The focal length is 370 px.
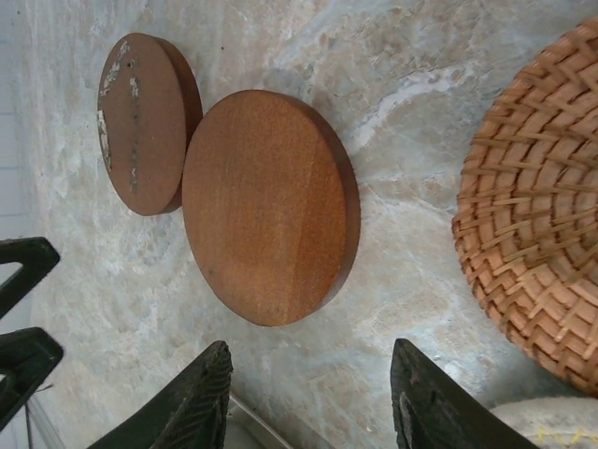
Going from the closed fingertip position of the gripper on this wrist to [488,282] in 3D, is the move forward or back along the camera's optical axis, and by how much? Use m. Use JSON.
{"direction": "forward", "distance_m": 0.019}

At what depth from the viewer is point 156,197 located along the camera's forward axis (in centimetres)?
22.4

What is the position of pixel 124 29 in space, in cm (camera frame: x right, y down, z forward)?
(-11.8, -13.0, 24.1)

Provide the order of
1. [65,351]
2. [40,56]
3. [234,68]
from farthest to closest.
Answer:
[65,351], [40,56], [234,68]

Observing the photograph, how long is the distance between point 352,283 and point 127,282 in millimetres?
216

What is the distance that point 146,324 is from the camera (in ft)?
0.928

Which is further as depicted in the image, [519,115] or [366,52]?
[366,52]

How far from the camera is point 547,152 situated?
0.328ft

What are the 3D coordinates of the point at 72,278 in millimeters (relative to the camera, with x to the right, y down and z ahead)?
(-240, 55, 377)

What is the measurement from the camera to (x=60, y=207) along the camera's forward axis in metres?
0.371

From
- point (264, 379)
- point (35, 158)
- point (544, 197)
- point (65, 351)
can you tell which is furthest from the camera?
point (65, 351)

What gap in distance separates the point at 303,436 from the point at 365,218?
0.122 metres

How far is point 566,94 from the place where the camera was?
9.5 centimetres

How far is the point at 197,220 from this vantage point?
0.199 meters

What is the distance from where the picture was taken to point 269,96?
15.3 centimetres

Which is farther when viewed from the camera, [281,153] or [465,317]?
[281,153]

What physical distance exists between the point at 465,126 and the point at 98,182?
0.950ft

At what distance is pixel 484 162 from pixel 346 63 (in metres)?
0.065

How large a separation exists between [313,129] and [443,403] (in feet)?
0.354

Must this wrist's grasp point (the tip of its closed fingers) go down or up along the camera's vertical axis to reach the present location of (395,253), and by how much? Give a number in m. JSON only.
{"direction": "up", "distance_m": 0.024}

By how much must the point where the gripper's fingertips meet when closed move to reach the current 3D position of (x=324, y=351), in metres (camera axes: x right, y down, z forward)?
(0.008, 0.024, 0.074)

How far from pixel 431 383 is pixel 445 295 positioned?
6.7cm

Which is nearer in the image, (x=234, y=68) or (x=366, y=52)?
(x=366, y=52)

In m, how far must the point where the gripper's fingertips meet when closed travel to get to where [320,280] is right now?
0.058

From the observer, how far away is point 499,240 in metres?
0.110

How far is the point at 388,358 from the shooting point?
0.486ft

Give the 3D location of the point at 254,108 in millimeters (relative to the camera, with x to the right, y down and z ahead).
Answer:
(-21, -51, 159)
